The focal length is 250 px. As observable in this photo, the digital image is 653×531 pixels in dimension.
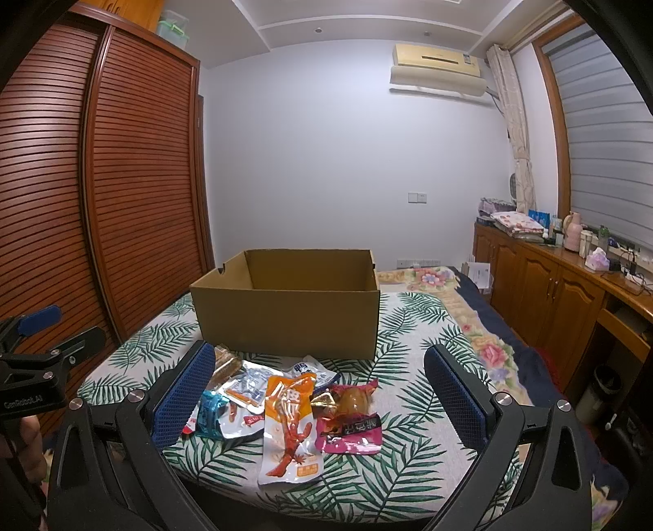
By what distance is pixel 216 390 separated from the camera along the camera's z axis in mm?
298

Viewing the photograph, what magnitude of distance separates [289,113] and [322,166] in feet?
1.98

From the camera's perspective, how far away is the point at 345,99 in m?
1.83

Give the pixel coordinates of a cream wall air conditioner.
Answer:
[437, 61]

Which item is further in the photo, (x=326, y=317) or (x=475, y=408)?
(x=326, y=317)

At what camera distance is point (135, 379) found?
0.31 meters

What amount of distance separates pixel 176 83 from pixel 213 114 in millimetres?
1287

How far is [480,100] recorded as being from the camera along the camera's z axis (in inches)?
63.53

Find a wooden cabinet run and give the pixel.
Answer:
[543,286]

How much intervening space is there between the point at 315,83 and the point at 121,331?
7.644 ft

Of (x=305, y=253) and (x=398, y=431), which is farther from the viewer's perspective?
(x=305, y=253)

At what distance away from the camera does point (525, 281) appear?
1.25m

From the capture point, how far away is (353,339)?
0.38 metres

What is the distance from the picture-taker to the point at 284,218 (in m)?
2.27

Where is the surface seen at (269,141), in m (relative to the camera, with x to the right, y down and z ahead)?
(-0.458, -1.185, 2.043)

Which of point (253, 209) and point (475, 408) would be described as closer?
point (475, 408)

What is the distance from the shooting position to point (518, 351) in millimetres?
671

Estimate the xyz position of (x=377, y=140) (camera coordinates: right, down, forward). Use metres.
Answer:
(0.500, -1.131, 1.933)

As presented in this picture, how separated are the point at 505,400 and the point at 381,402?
0.27 metres
